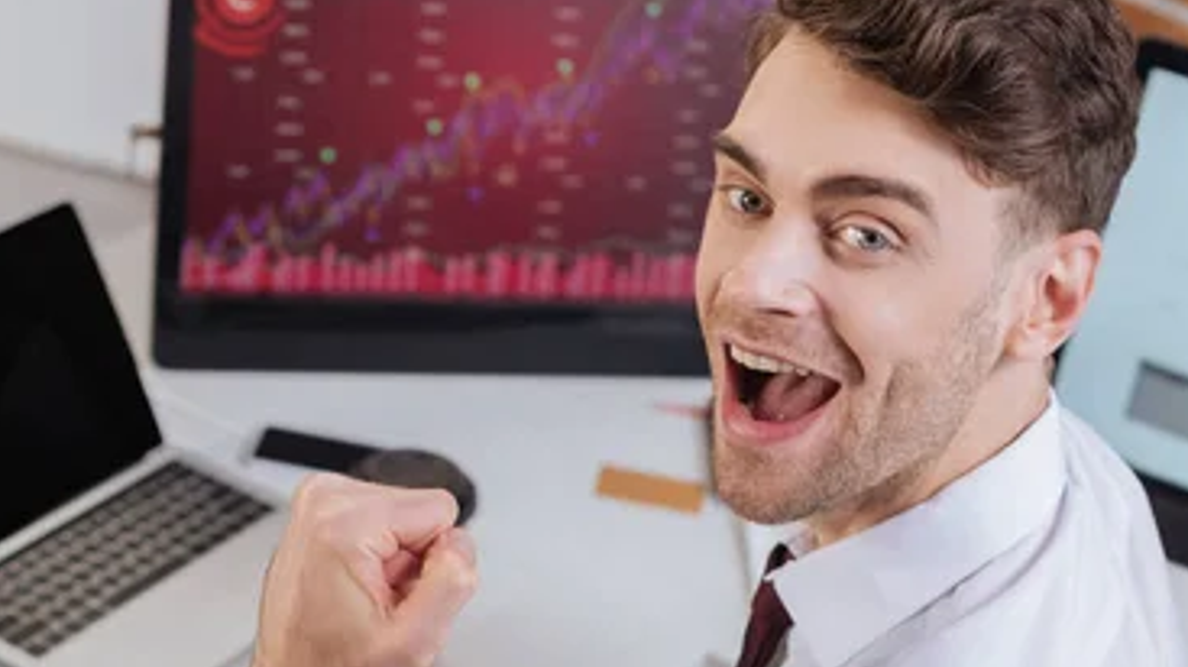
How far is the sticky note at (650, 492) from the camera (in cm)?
197.5
